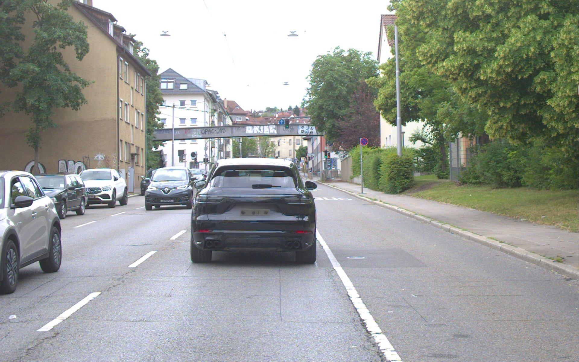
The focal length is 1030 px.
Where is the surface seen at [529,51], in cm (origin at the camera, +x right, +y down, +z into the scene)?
(576, -298, 2461)

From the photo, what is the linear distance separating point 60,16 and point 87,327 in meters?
57.5

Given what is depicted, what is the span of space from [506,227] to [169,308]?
14.0 meters

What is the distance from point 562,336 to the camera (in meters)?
9.50

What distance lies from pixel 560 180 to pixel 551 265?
20.2 metres

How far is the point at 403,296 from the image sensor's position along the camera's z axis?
12.5 meters

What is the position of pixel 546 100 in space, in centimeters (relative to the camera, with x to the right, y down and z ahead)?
(637, -189, 2544)

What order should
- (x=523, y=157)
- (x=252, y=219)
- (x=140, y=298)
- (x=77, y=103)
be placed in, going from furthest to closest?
1. (x=77, y=103)
2. (x=523, y=157)
3. (x=252, y=219)
4. (x=140, y=298)

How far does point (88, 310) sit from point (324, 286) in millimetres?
3567

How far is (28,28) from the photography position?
6629cm

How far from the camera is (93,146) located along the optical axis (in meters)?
69.6

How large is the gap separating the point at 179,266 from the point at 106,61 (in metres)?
55.3

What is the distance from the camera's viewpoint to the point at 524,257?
17.5 m

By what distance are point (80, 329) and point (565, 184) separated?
27.4 metres

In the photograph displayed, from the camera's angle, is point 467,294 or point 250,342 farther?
point 467,294

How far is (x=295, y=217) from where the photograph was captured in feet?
49.8

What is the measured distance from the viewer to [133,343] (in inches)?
358

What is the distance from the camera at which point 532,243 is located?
1884cm

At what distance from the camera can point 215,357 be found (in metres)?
8.50

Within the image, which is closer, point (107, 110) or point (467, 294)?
point (467, 294)

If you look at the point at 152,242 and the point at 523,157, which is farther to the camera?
the point at 523,157

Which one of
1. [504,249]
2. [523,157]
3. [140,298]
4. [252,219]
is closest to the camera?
[140,298]

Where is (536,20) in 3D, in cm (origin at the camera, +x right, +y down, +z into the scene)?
(600, -377, 2496)
